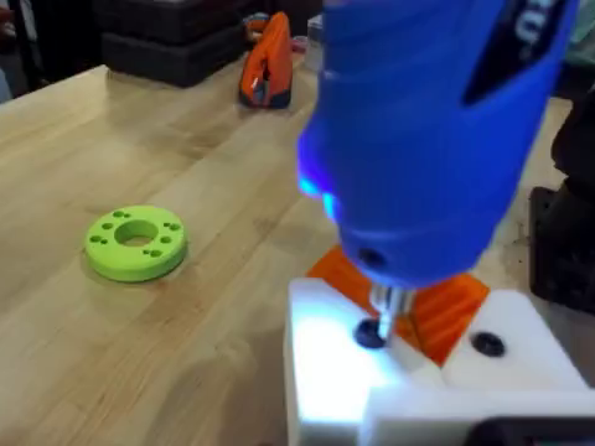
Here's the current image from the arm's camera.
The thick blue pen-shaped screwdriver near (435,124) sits 10 centimetres from the camera.
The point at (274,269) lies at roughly 41 centimetres from the camera.
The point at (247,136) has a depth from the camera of 62 centimetres.
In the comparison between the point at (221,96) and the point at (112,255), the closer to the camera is the point at (112,255).
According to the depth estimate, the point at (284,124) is 66 centimetres from the camera.
